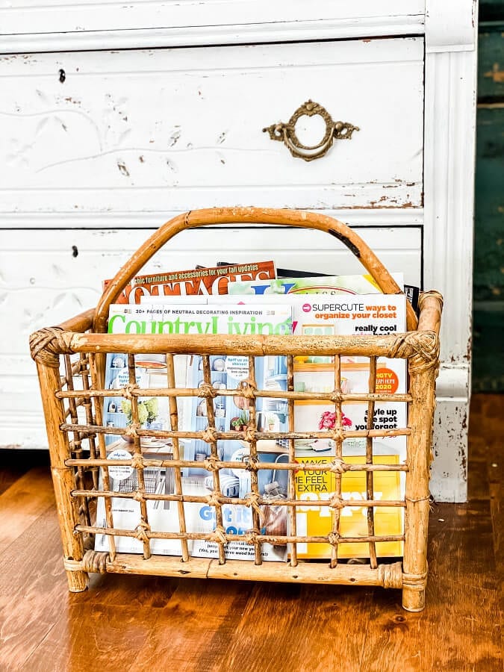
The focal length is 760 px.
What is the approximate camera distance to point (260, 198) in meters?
1.01

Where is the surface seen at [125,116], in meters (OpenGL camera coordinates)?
(-0.17, 0.30, -1.02)

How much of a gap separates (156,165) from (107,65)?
0.47ft

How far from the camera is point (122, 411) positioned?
0.82m

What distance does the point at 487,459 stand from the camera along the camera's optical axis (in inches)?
46.8

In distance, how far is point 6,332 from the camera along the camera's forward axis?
1.11m

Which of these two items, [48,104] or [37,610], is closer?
[37,610]

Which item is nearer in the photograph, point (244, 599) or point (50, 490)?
point (244, 599)

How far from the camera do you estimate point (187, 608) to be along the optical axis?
0.81m

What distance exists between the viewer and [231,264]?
89 centimetres

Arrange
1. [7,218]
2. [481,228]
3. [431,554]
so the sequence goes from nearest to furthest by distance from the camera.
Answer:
[431,554], [7,218], [481,228]

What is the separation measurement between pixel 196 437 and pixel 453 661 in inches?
12.6

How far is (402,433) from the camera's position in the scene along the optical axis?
73 centimetres

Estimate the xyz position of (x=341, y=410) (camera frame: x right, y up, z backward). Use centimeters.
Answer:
(9, -7, -76)

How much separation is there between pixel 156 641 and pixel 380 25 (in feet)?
2.47

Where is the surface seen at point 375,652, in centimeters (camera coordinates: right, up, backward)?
(12, -30, -72)

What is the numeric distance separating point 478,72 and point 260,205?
634mm

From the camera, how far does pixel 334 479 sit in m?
0.81

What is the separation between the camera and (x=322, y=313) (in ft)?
2.64

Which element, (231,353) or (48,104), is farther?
(48,104)

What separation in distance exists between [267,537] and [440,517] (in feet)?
1.11

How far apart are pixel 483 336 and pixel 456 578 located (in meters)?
0.75

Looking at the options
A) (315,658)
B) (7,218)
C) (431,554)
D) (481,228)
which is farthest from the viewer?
(481,228)
